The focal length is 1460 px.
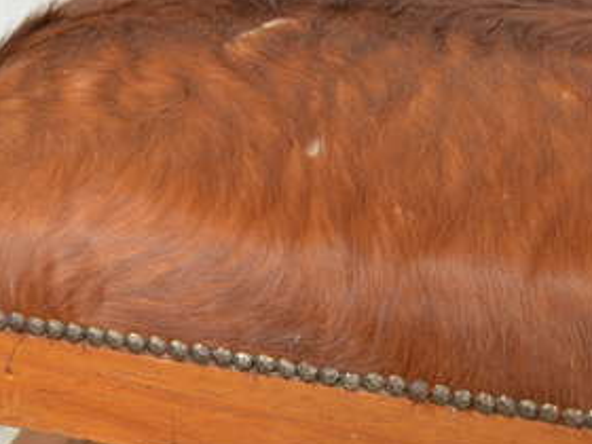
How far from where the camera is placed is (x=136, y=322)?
2.68 feet

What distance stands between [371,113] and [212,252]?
13cm

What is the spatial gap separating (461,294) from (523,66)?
0.62 feet

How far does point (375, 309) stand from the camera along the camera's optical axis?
78cm

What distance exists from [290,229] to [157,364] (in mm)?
116

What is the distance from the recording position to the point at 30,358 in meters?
0.84

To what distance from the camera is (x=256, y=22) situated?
946 millimetres

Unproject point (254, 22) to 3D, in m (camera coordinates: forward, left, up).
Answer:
(0.95, 0.03, 0.13)

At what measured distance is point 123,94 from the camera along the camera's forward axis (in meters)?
0.87

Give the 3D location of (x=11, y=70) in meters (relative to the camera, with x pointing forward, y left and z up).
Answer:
(0.92, 0.18, 0.10)

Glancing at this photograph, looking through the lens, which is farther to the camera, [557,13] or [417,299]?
[557,13]

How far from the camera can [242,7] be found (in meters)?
0.96

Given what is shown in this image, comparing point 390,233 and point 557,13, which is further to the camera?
point 557,13

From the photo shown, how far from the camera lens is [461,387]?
79cm

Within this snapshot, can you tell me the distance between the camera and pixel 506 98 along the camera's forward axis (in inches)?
34.0

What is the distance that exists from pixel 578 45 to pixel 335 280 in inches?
9.8

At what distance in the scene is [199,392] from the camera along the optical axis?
32.9 inches

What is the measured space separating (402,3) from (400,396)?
288 mm

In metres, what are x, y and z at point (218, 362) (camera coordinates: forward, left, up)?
(0.82, 0.04, -0.08)

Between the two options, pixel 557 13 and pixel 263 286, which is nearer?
pixel 263 286

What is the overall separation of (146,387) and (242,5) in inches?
10.8
